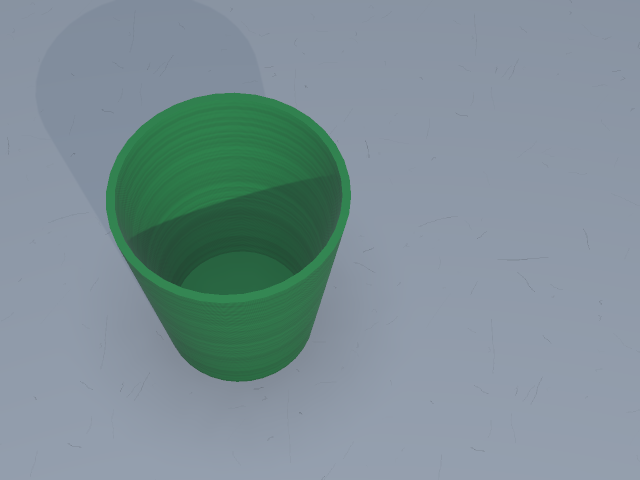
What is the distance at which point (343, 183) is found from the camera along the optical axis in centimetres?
49.0

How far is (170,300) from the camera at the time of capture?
1.574 ft

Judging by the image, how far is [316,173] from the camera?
1.689ft

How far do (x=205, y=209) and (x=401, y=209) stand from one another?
8.9cm

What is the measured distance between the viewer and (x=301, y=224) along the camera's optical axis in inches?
21.51

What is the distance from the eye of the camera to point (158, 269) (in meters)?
0.54

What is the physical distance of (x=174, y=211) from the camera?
54.2 cm

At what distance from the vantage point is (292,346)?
53.9cm

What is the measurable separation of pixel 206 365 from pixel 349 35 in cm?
18.0

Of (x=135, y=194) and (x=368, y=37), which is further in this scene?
(x=368, y=37)

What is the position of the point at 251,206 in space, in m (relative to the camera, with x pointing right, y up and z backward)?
(-0.027, 0.013, -0.556)

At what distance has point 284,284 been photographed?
47.1 cm

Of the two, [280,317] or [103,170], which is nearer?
[280,317]

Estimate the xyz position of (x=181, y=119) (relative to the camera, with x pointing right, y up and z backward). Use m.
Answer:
(-0.050, 0.043, -0.509)

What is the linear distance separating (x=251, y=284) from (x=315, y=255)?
4.1 cm

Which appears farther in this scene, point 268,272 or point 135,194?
point 268,272

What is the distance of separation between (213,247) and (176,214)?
35mm
